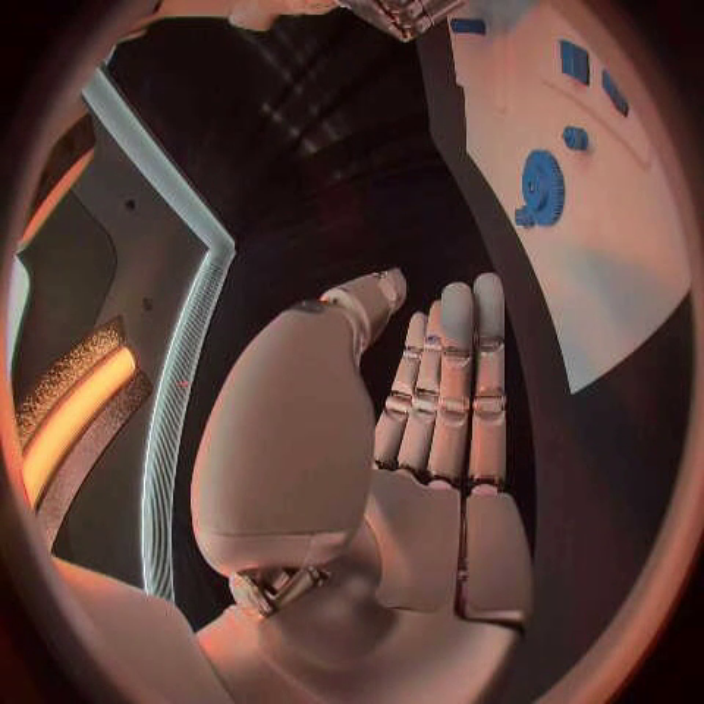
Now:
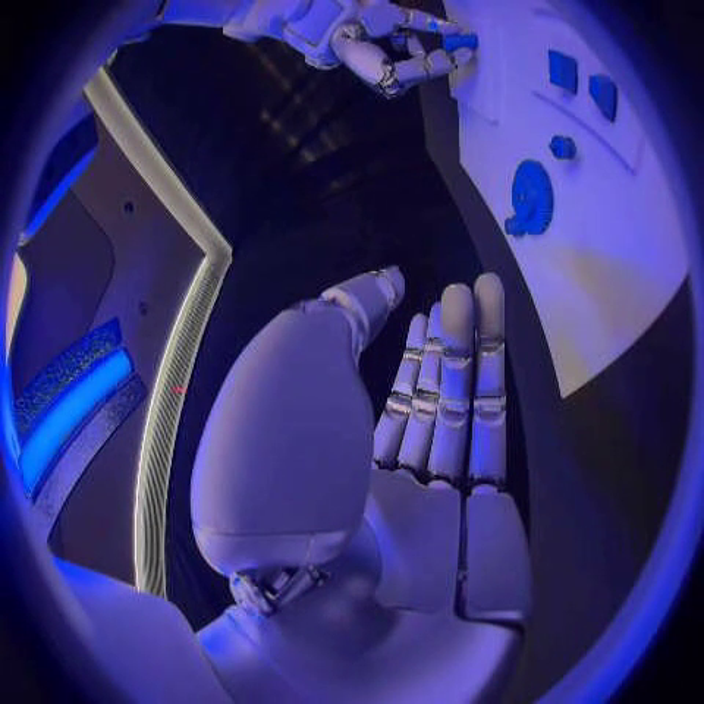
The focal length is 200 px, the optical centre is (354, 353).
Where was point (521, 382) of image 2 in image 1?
[530, 377]
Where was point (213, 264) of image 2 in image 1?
[216, 259]
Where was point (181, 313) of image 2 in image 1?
[184, 308]
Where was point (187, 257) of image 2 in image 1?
[189, 252]
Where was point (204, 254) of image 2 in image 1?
[207, 248]
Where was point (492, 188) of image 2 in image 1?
[500, 177]
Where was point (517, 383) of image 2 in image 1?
[525, 378]
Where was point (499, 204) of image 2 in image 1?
[508, 194]
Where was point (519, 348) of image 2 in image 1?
[529, 343]
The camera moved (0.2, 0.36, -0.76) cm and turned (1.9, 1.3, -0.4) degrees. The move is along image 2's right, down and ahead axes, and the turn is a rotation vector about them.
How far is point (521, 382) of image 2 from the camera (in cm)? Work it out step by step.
Match in image 1: (530, 377)
Lens distortion: too large to triangulate
Estimated depth ≈ 24.4 cm
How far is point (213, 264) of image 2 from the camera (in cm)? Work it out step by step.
Match in image 1: (216, 259)
Lens distortion: too large to triangulate
Estimated depth ≈ 145.9 cm
